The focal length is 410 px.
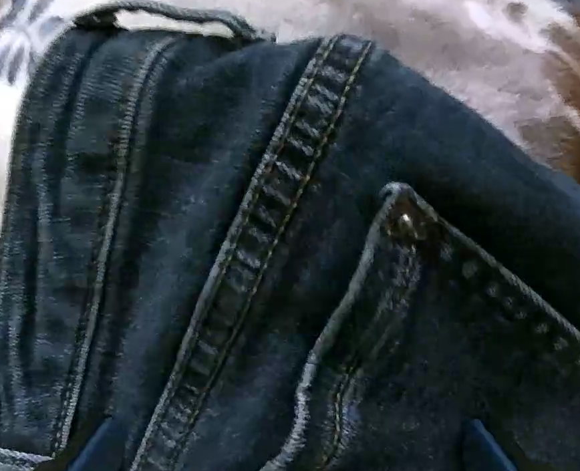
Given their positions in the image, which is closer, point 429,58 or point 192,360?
point 192,360

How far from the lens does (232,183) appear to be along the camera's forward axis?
0.096 metres

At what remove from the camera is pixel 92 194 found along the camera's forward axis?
0.106 m

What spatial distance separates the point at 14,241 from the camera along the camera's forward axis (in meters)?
0.108

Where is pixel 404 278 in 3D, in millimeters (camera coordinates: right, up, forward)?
(27, -10, 93)

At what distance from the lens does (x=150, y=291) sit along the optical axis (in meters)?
0.099

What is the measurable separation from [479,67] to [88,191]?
0.432 feet

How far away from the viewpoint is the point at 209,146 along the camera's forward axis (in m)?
0.101

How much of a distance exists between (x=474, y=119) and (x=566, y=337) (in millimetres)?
63

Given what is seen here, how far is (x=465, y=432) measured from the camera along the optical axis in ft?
0.292

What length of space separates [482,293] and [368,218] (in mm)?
34

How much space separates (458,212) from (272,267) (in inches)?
1.82

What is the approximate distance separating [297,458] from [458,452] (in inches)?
1.68

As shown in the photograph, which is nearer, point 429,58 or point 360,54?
point 360,54

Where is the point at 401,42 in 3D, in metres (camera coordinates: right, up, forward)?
(0.038, 0.067, 0.126)

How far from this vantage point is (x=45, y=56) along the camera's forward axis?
0.369 feet

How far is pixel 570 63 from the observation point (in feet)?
0.410

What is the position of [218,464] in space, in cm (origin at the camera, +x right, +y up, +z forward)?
(-1.8, -5.5, 8.8)

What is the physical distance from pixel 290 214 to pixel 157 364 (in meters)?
0.049

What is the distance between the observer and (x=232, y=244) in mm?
94
